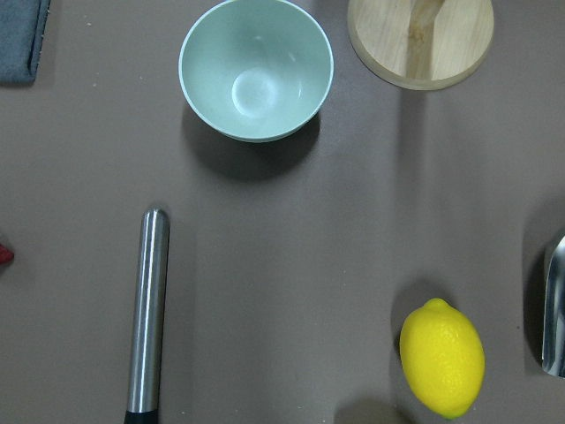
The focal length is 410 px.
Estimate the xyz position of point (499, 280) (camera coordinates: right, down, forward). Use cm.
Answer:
(20.1, 6.5, 38.1)

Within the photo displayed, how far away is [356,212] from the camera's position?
390mm

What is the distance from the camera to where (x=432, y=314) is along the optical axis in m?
0.328

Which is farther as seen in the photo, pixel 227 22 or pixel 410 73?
pixel 410 73

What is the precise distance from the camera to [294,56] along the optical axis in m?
0.390

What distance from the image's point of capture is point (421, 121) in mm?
405

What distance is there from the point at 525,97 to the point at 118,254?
428mm

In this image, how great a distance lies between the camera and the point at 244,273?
1.243ft

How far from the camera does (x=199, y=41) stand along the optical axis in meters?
0.365

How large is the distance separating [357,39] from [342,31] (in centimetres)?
2.2

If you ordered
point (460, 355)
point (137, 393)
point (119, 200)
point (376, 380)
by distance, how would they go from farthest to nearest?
1. point (119, 200)
2. point (376, 380)
3. point (137, 393)
4. point (460, 355)

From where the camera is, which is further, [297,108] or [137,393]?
[297,108]

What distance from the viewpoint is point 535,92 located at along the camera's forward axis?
412 mm

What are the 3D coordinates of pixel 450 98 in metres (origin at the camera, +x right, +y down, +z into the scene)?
(0.168, -0.113, 0.410)

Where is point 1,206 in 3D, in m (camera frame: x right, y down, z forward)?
(-0.269, -0.004, 0.388)

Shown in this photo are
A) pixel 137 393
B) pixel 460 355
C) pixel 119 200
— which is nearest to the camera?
pixel 460 355

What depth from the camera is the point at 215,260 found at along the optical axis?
380mm

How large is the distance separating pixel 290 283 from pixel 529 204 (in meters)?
0.243

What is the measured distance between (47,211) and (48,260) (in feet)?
0.152

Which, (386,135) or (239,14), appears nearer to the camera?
(239,14)

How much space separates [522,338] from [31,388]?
445mm

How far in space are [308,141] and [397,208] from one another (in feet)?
0.352

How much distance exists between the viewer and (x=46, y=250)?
38.1 cm
